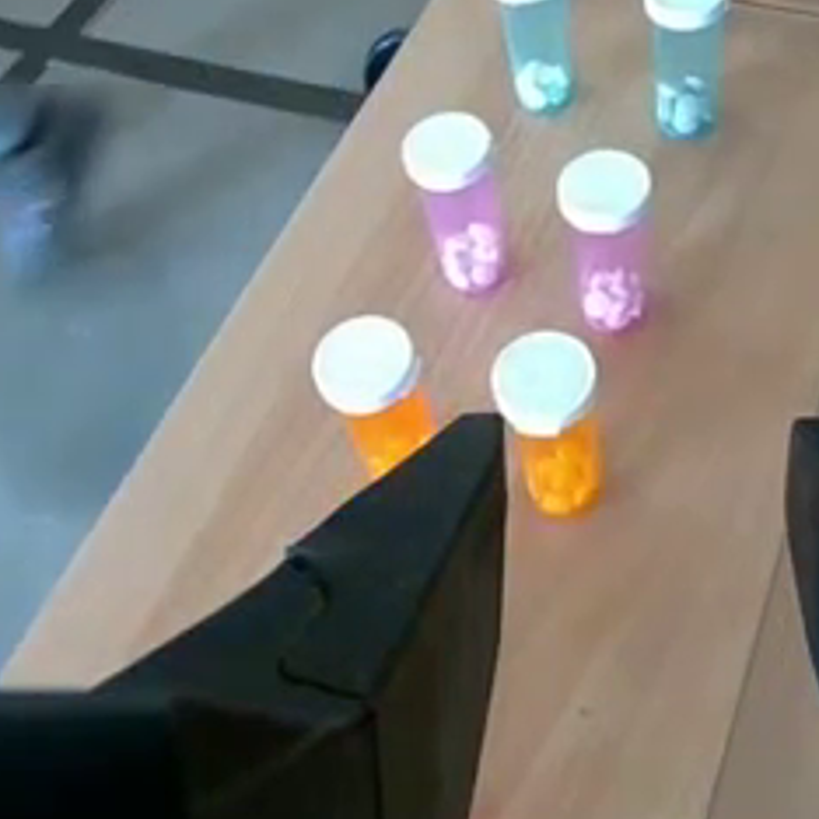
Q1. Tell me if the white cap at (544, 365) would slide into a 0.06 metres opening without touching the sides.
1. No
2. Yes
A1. 2. Yes

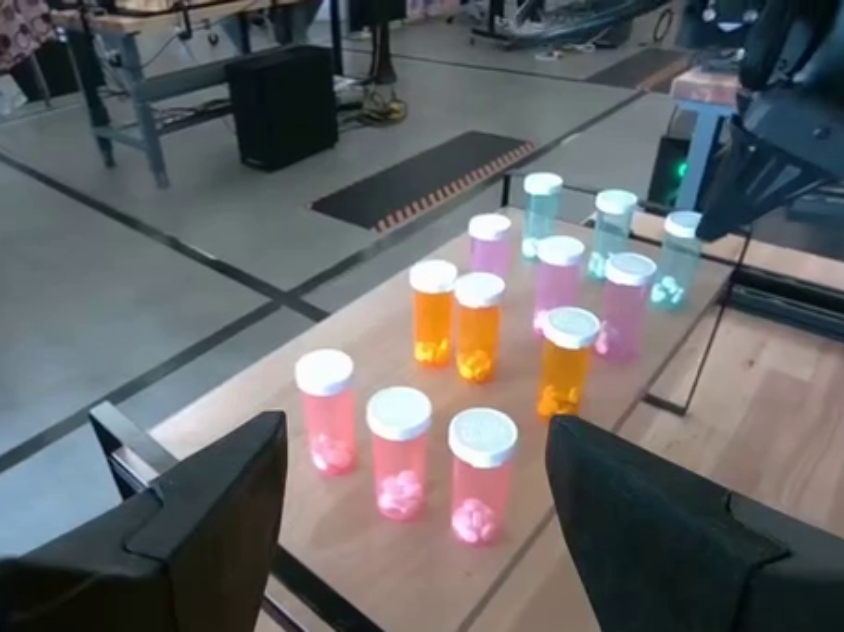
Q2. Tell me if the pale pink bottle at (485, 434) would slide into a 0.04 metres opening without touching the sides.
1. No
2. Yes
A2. 2. Yes

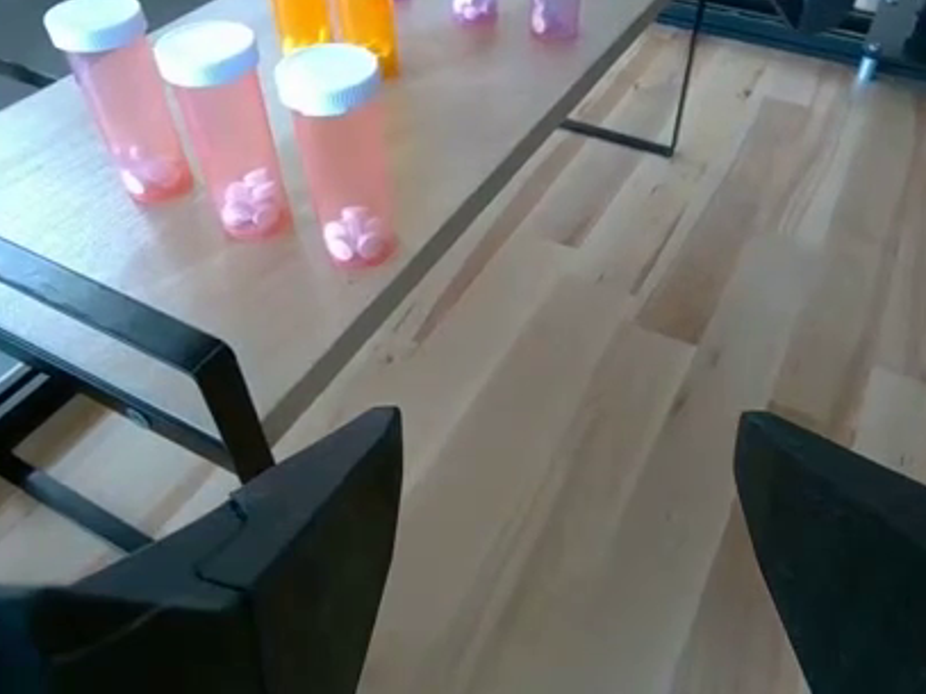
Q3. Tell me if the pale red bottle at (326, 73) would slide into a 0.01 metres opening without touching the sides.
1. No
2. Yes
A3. 1. No

